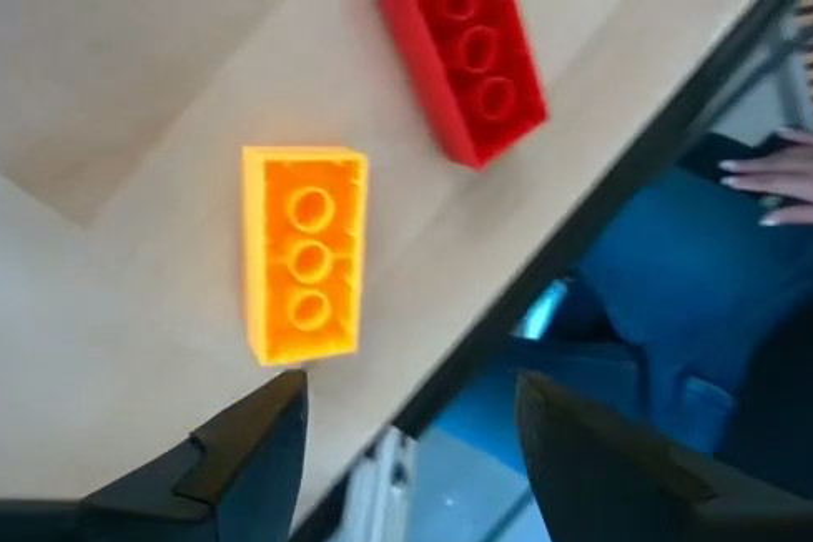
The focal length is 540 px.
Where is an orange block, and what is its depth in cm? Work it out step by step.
Location: (306, 276)
Endpoints: (305, 147), (305, 361)
Size in the image = 361 − 147 = 214 px
Actual size ≈ 6.7 cm
Distance from the camera = focal length × actual size ÷ size in the image = 540 × 6.7 ÷ 214 = 16.9 cm
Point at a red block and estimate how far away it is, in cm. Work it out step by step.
Location: (468, 75)
Endpoints: (414, 90), (529, 46)
Size in the image = √((529 − 414)² + (90 − 46)²) = 123 px
Actual size ≈ 3.8 cm
Distance from the camera = focal length × actual size ÷ size in the image = 540 × 3.8 ÷ 123 = 16.7 cm
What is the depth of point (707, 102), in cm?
24.0
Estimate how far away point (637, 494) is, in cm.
7.0
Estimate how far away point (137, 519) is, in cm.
3.9
